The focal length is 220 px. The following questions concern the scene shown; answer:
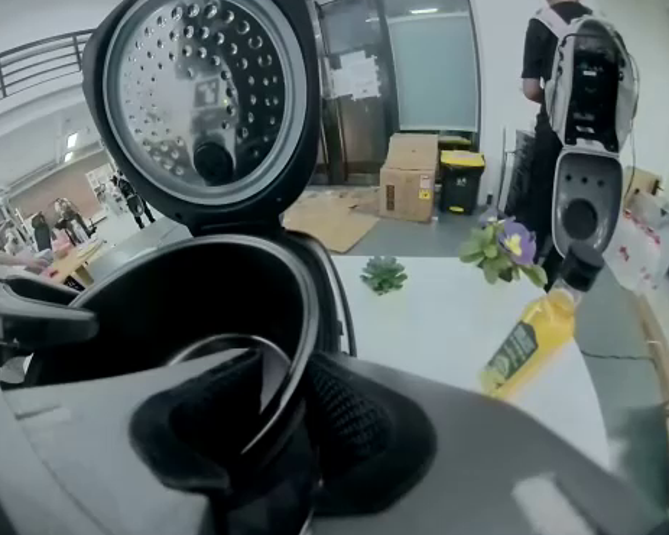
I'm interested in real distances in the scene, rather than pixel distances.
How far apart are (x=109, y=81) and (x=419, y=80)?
9.037 ft

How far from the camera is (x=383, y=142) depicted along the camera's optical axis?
2445 mm

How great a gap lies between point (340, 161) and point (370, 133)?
21.77 inches

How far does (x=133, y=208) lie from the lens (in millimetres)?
3063

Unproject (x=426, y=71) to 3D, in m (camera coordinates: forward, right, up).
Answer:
(1.758, 1.079, 1.982)

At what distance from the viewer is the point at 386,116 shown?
221.5cm

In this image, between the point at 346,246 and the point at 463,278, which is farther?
the point at 346,246

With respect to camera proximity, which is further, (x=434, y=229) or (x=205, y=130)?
(x=434, y=229)

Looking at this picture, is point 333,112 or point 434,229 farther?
point 333,112

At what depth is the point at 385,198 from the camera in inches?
79.23

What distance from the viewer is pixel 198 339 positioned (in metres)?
0.206

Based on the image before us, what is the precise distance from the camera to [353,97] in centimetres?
218.1

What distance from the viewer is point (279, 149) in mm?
179

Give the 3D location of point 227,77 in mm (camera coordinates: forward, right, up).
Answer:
(113, -73, 141)

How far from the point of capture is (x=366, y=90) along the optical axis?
6.830 feet

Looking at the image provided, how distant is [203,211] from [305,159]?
130 millimetres

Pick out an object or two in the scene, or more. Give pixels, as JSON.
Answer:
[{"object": "backpack", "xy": [567, 64]}]

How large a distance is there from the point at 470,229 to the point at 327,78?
2296 millimetres
